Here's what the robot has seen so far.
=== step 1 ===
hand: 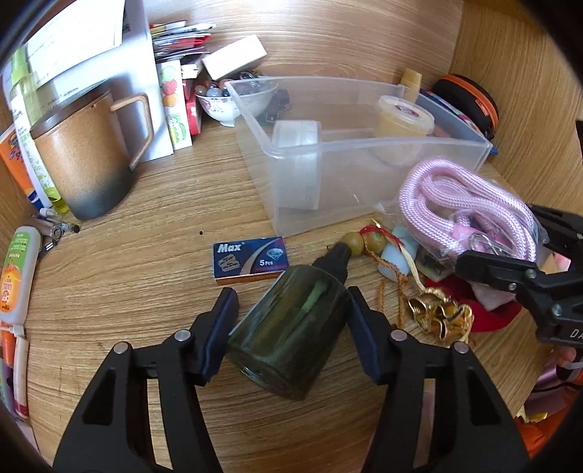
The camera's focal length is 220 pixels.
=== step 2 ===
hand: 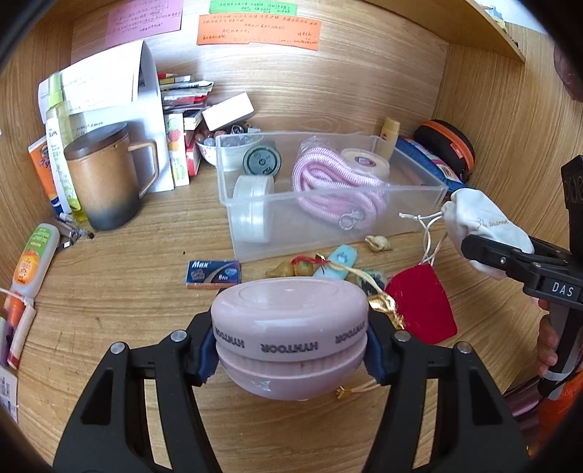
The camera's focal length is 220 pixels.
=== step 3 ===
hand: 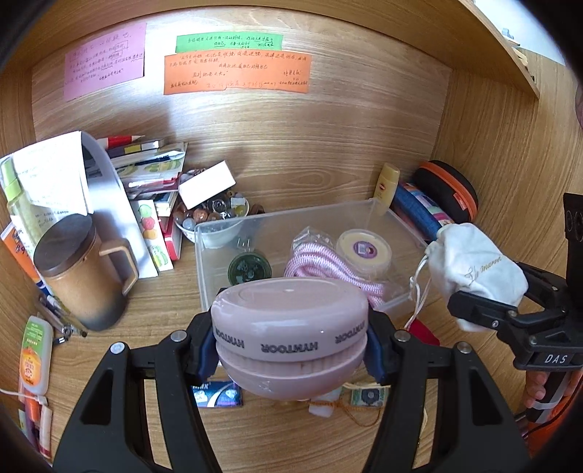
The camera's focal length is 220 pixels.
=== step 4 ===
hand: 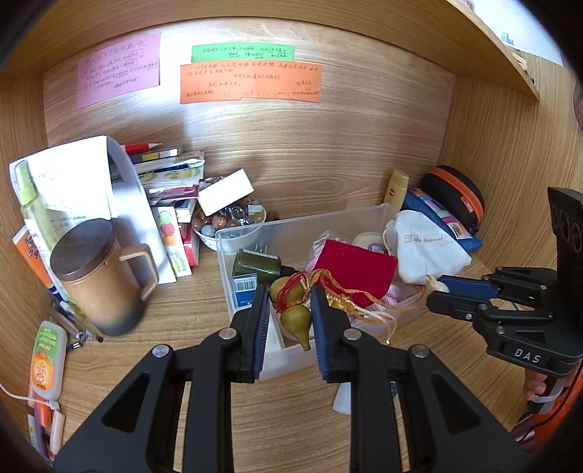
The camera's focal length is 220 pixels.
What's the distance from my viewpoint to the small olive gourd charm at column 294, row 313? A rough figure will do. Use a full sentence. The picture puts the small olive gourd charm at column 294, row 313 at a depth of 4 inches.
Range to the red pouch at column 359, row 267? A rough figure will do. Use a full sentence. The distance between the lens and the red pouch at column 359, row 267 is 8 inches.
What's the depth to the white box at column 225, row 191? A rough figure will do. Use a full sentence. Relative to the camera, the white box at column 225, row 191 sits at a depth of 11 inches.
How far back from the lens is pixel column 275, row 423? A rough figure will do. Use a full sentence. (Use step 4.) The camera is separated from pixel column 275, row 423 by 6 inches.
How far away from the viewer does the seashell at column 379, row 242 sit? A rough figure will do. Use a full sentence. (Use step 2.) The distance between the lens and the seashell at column 379, row 242 is 9 inches.
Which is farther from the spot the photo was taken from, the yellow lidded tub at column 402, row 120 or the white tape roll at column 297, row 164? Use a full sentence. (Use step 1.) Of the yellow lidded tub at column 402, row 120 and the white tape roll at column 297, row 164, the camera is farther from the yellow lidded tub.
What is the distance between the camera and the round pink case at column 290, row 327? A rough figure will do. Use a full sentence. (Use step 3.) The round pink case at column 290, row 327 has a depth from the camera of 2 inches.
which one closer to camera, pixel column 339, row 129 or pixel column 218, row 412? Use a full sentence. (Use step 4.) Comparing pixel column 339, row 129 and pixel column 218, row 412, the smaller distance from the camera belongs to pixel column 218, row 412.
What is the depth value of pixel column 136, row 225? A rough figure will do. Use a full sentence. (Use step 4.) The picture puts pixel column 136, row 225 at a depth of 8 inches.
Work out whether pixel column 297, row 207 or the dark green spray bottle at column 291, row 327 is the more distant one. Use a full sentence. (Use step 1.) Measured from the camera, the farther of pixel column 297, row 207 and the dark green spray bottle at column 291, row 327 is pixel column 297, row 207.
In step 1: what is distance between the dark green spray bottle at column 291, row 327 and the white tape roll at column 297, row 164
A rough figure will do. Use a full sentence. As the crow flies, the dark green spray bottle at column 291, row 327 to the white tape roll at column 297, row 164 is 3 inches.
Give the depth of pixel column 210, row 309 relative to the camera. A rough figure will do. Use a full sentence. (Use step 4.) The distance from the camera to pixel column 210, row 309 is 10 inches.
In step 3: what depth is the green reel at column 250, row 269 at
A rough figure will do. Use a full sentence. The green reel at column 250, row 269 lies at roughly 8 inches from the camera.
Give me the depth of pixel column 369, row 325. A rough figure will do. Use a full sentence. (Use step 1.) As far as I can tell, pixel column 369, row 325 is 3 inches from the camera.
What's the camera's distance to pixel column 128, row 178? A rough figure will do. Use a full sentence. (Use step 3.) From the lens, pixel column 128, row 178 is about 7 inches away.
